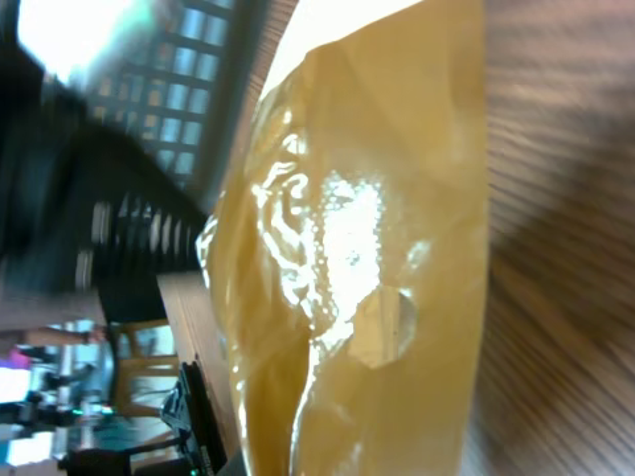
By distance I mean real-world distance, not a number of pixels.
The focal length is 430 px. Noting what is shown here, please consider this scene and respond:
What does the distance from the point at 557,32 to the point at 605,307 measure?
0.394 ft

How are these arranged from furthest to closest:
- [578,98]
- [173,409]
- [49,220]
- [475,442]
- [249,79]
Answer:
[173,409] > [249,79] > [475,442] > [578,98] > [49,220]

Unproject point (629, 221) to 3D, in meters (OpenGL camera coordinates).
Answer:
(0.117, 0.006, -0.156)

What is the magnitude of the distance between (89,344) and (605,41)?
243.0 centimetres

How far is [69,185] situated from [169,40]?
0.312m

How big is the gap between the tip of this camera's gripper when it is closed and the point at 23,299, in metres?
0.127

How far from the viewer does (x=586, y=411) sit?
0.537ft

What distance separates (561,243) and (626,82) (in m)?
0.067

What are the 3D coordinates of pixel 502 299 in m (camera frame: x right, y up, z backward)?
(0.087, -0.029, -0.199)

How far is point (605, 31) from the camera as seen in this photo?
0.167m

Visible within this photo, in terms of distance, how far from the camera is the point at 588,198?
169 millimetres

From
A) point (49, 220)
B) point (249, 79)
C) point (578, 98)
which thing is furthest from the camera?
point (249, 79)

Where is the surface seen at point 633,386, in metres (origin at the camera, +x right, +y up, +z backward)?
(0.115, -0.054, -0.151)

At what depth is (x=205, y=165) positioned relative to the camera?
0.509 m

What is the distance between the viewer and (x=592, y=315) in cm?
16.5

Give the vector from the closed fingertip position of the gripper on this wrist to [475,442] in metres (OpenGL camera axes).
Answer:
(0.074, -0.065, -0.111)

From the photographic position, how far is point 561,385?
0.567 ft

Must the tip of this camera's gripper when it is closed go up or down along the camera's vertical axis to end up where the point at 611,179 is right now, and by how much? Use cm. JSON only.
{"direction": "up", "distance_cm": 5.7}

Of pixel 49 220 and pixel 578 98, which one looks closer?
pixel 49 220

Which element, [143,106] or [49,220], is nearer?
[49,220]

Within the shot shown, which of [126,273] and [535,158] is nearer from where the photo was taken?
[126,273]

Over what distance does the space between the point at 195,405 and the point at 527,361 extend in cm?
43.6

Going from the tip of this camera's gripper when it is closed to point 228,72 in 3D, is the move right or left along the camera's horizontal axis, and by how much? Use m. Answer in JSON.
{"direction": "left", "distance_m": 0.098}

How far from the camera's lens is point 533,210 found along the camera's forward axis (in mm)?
188

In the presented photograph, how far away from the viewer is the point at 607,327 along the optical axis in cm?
16.0

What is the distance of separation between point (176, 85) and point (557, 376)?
0.414 m

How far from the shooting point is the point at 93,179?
0.511ft
